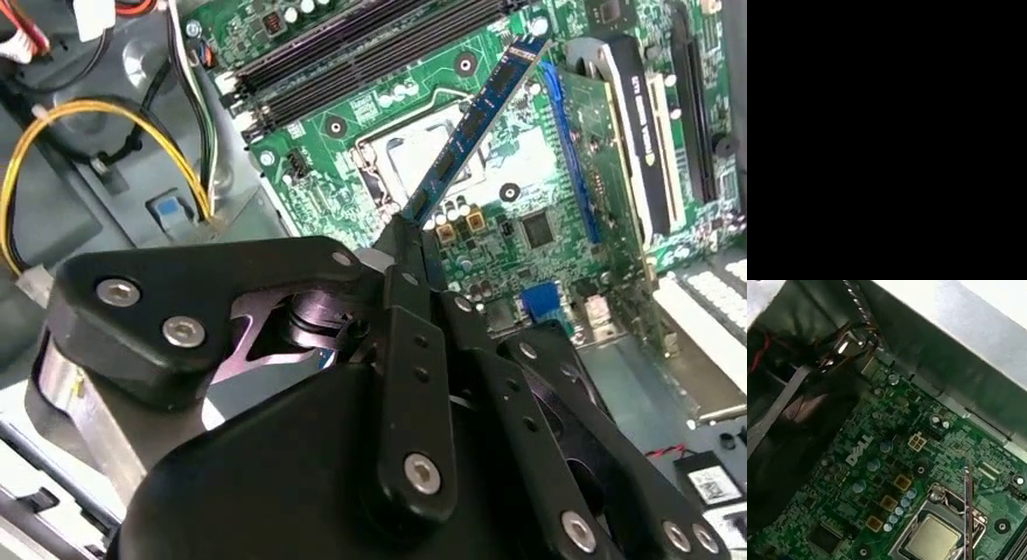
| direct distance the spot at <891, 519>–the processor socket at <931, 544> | 35 mm. |
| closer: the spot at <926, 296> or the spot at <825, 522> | The spot at <926, 296>. |
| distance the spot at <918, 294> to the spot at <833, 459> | 171 mm. |
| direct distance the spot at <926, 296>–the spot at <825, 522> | 197 mm. |
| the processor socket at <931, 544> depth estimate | 264 mm. |
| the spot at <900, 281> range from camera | 139 mm. |
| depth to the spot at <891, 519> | 266 mm. |
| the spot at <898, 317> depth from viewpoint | 163 mm. |
